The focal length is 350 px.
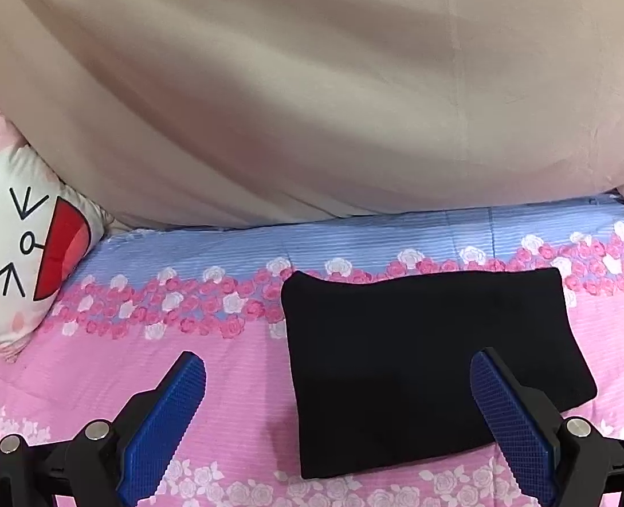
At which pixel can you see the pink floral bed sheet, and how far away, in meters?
(233, 378), 0.421 meters

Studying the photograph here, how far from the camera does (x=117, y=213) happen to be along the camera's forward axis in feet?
1.975

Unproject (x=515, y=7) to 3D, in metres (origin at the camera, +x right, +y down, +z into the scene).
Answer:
(0.194, -0.244, 0.242)

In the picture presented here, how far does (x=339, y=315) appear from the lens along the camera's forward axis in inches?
17.44

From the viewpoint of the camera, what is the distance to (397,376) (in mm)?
368

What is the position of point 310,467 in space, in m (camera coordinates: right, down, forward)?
(-0.005, 0.218, 0.316)

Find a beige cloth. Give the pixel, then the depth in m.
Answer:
(337, 46), 0.305 m

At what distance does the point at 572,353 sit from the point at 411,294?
231 millimetres

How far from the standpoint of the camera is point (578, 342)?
1.168 feet

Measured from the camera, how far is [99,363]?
18.03 inches

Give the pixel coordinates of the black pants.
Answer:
[428,366]

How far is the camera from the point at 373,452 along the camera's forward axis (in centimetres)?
31.6

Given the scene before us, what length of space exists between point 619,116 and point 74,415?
870 mm

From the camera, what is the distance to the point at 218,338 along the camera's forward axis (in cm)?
46.8

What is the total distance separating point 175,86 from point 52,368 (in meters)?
0.488

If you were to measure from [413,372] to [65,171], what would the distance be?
63.7 centimetres

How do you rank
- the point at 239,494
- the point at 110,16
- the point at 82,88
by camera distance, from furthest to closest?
the point at 82,88 → the point at 239,494 → the point at 110,16

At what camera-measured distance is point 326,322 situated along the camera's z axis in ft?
1.435

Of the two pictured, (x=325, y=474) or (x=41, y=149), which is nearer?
(x=325, y=474)

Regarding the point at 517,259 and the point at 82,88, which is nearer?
the point at 82,88
